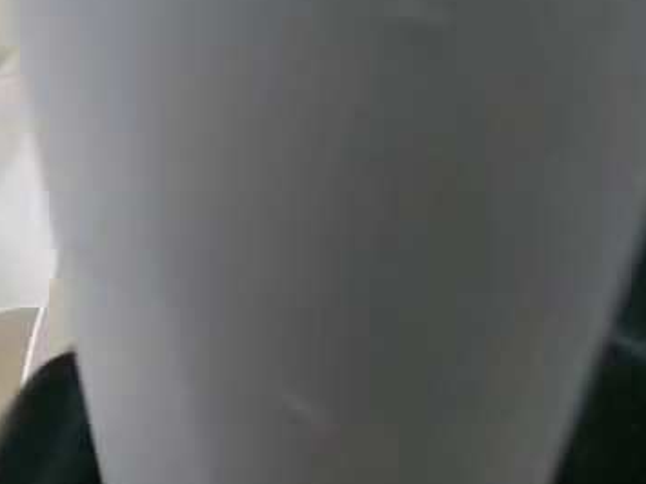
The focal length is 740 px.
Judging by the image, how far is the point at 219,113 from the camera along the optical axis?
0.05 meters

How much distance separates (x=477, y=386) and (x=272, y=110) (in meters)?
0.03

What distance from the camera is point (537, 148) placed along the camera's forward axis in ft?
0.17

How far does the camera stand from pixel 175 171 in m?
0.05

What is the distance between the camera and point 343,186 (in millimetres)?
46

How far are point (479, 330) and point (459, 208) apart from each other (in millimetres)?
10

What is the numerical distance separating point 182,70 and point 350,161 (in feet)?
0.04

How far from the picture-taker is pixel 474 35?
0.04 metres

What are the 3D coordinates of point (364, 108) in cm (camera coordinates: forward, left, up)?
(4.4, -0.2, 0.8)

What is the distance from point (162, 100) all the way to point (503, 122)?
22 mm

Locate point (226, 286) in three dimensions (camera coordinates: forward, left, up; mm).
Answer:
(51, 7, -3)

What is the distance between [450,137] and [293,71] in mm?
11

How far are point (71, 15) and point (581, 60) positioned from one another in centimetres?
3.5

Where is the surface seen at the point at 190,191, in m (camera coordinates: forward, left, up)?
(0.049, 0.009, 0.003)

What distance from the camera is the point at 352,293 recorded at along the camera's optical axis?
5.0 cm

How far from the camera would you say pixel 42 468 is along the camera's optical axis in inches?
2.27

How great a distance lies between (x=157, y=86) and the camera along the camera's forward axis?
0.153ft

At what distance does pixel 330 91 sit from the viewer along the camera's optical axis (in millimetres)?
44
